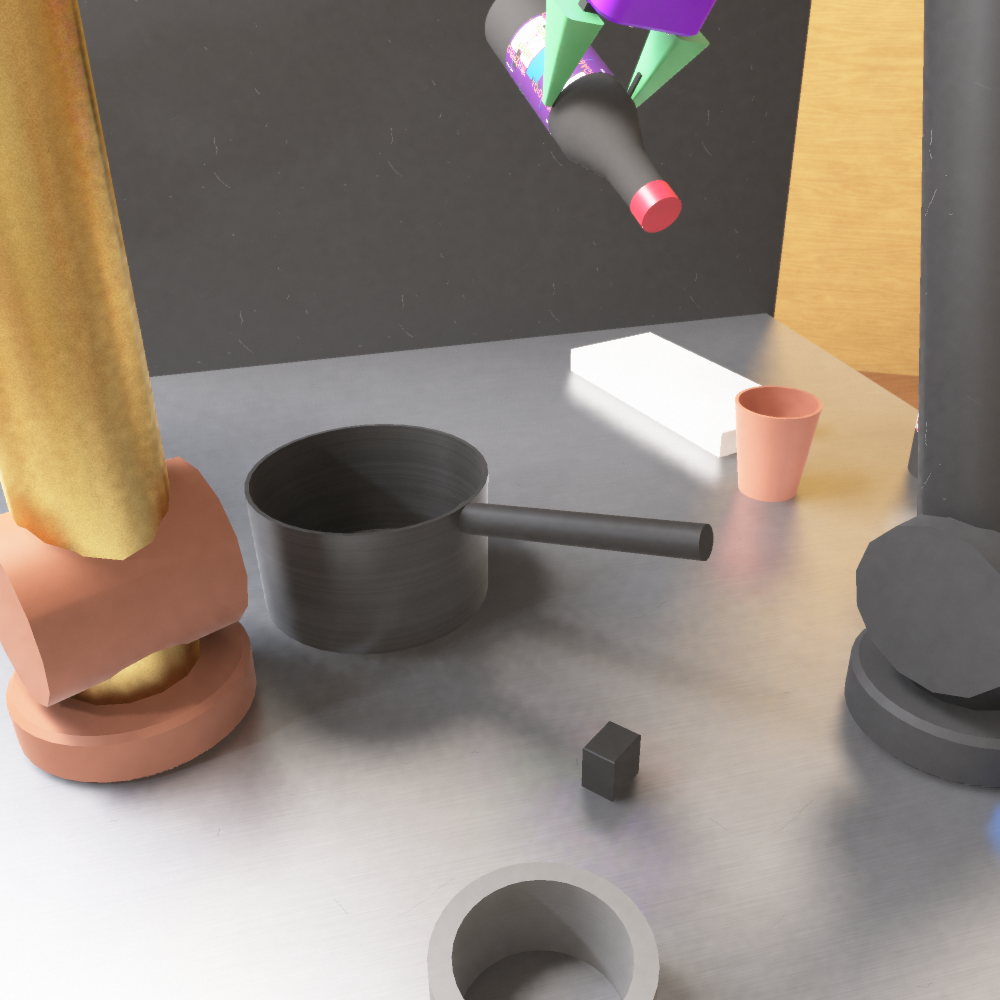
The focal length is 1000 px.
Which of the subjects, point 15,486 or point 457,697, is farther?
point 457,697

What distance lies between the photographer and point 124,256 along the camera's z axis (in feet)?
1.656

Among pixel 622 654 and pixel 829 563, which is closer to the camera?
pixel 622 654

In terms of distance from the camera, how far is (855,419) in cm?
99.5

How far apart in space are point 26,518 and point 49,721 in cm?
12.5

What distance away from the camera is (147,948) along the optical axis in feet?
1.565

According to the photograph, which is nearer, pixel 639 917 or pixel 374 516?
pixel 639 917

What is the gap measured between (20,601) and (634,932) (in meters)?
0.340

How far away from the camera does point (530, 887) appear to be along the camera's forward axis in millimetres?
451

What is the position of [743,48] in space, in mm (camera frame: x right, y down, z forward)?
(275, -509, 1125)

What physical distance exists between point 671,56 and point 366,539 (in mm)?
399

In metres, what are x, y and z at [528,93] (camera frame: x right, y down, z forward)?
(0.021, -0.300, 0.735)

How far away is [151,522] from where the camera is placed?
548 millimetres

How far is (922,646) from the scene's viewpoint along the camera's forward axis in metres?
0.550

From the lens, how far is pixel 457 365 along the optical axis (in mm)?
1146

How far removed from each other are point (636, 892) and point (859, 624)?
288mm

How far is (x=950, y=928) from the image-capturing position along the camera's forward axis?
1.571 ft
